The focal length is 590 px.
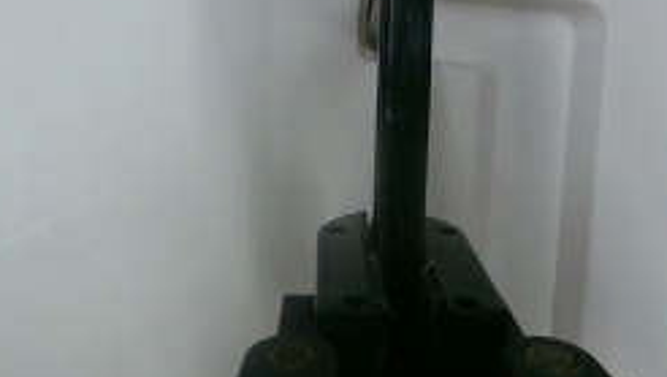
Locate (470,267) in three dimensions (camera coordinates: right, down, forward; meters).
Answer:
(0.021, 0.012, 0.091)

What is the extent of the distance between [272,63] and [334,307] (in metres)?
0.102

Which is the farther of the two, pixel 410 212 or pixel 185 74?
pixel 185 74

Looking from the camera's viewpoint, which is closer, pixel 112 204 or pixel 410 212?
pixel 410 212

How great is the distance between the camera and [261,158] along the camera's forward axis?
0.552 feet

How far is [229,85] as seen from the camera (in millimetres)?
165

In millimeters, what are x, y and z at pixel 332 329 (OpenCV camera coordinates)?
(0, 19, 78)

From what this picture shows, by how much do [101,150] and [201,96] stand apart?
0.102 ft

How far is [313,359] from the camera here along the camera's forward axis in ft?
0.238

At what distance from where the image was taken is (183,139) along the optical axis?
16.5cm

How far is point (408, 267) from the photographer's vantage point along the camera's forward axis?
9.1 cm

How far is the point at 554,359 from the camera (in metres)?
0.073

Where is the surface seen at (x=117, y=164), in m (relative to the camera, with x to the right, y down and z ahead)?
(-0.059, -0.007, 0.163)

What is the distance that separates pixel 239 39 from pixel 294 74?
17 mm

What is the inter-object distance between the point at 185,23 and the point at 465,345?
0.391 ft

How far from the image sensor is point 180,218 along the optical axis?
0.546 ft

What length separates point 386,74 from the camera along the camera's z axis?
3.52 inches

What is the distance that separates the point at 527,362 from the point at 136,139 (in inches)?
4.89

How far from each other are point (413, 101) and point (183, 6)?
9.3cm

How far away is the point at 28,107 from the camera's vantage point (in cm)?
15.5
